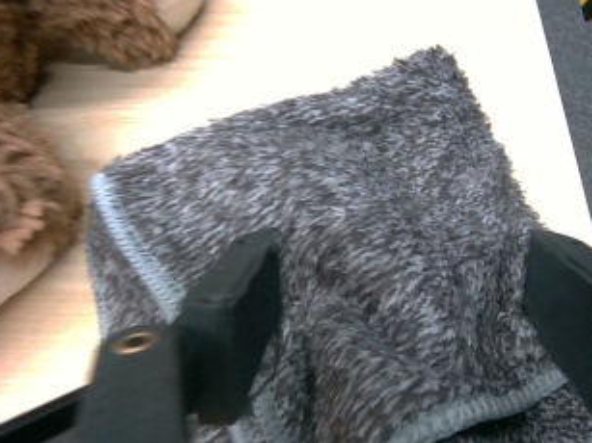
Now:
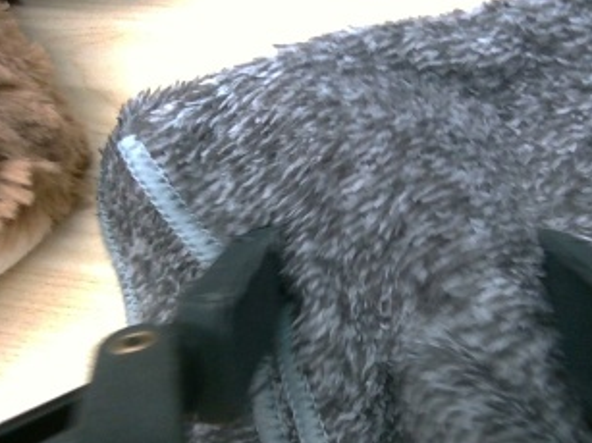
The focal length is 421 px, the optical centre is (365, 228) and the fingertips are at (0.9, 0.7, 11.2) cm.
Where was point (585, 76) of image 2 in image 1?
[429, 116]
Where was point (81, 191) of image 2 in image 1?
[76, 230]
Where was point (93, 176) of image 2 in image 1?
[84, 221]
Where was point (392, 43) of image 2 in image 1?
[288, 109]
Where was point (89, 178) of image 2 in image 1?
[81, 222]
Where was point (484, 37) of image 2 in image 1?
[351, 98]
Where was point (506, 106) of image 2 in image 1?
[381, 142]
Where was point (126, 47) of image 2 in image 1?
[108, 129]
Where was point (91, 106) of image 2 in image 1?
[84, 172]
